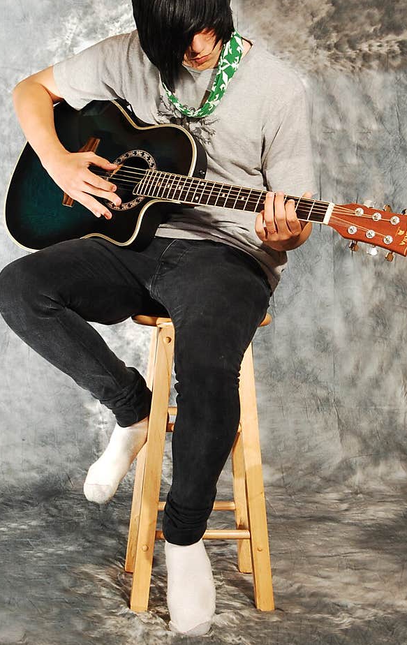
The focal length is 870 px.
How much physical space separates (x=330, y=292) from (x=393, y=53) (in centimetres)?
82

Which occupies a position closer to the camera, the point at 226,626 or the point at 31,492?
the point at 226,626

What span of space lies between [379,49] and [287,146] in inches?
43.0

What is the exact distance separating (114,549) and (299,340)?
3.30ft

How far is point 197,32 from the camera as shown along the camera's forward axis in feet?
6.22

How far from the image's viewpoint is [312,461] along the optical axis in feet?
9.58

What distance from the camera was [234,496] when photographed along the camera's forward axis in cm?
221

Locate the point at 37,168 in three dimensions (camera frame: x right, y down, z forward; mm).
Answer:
(-418, -387, 2168)

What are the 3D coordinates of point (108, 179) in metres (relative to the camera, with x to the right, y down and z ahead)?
(-0.22, -0.34, 2.04)

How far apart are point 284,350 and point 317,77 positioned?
92cm

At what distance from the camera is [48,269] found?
1.92 metres

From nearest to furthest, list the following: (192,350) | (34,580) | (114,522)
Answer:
1. (192,350)
2. (34,580)
3. (114,522)

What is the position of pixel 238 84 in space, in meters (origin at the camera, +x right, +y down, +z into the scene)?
(0.08, -0.56, 2.04)

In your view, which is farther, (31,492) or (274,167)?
(31,492)

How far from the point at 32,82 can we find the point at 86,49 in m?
0.16

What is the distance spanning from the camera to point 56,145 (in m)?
2.09

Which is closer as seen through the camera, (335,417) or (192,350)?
(192,350)

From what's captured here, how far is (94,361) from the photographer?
1.97 metres

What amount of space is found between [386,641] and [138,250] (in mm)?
1022

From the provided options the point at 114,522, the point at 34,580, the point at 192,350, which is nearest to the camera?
the point at 192,350

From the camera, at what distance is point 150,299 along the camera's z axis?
6.85ft

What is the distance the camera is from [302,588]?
6.94ft

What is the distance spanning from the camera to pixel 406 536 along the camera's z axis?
2458 mm
